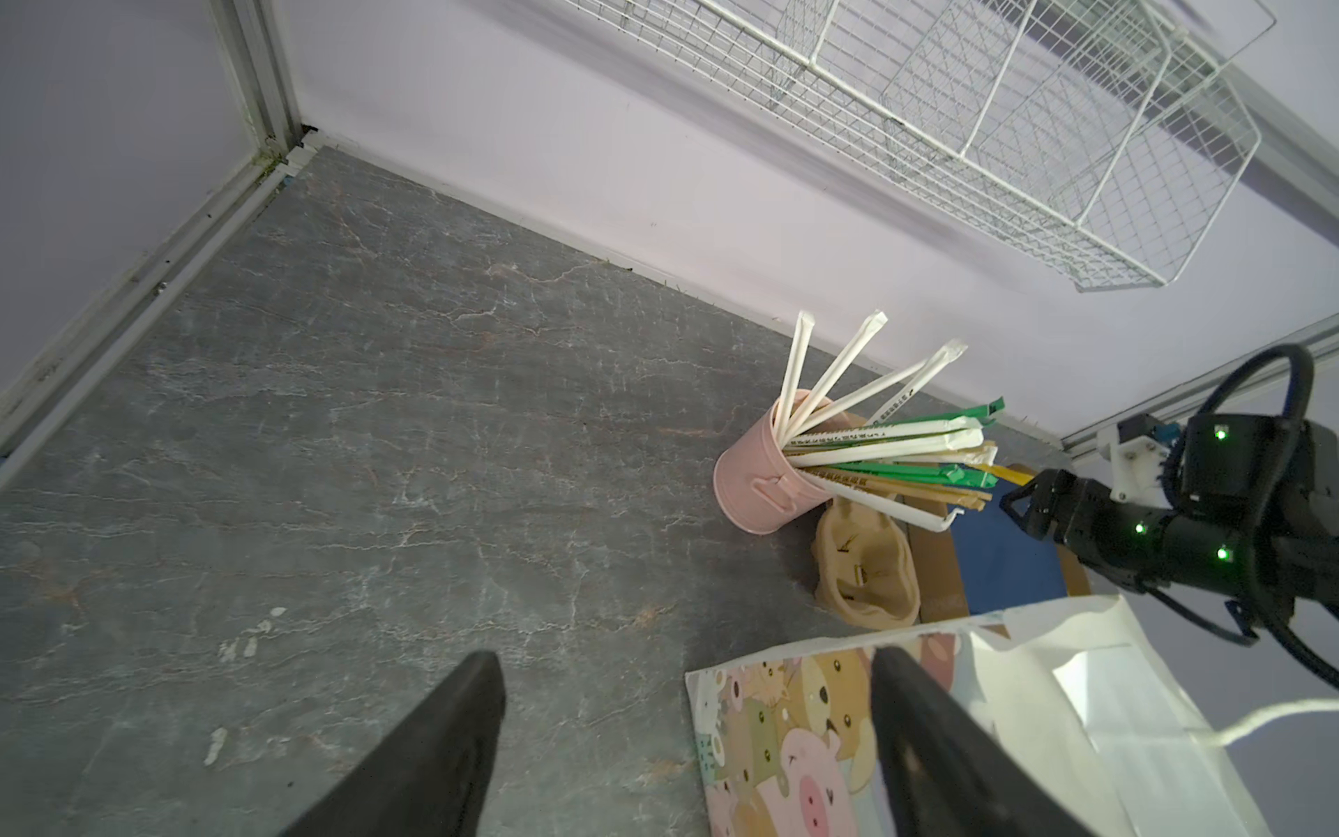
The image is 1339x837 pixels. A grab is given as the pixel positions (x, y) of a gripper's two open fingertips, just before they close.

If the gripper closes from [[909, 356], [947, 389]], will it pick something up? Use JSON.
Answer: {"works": false, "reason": "off_balance"}

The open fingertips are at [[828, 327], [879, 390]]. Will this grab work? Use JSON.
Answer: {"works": false, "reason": "slips"}

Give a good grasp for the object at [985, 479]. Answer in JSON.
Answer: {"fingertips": [[914, 412], [985, 517]]}

